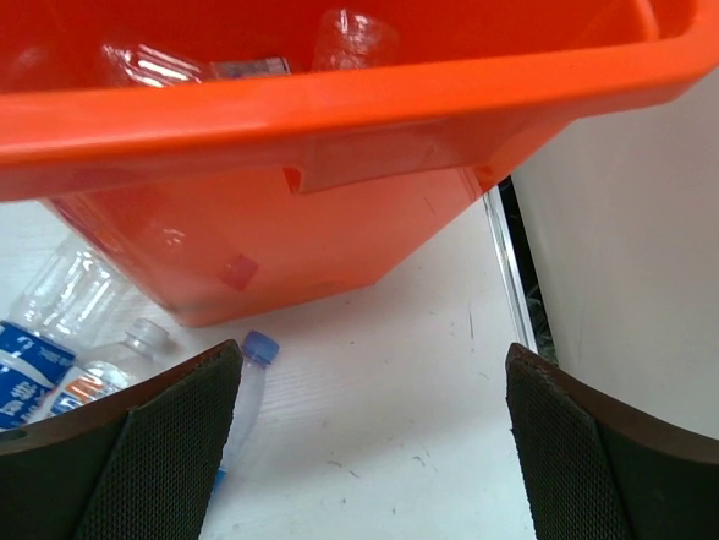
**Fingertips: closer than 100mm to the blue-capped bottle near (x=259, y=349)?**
no

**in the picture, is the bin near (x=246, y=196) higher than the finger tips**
Yes.

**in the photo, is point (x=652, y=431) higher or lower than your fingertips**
Point (x=652, y=431) is lower in the photo.

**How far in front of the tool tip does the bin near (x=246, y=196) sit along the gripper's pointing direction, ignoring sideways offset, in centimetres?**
Around 7.2cm forward.

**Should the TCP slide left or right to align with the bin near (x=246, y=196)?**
Looks like left.

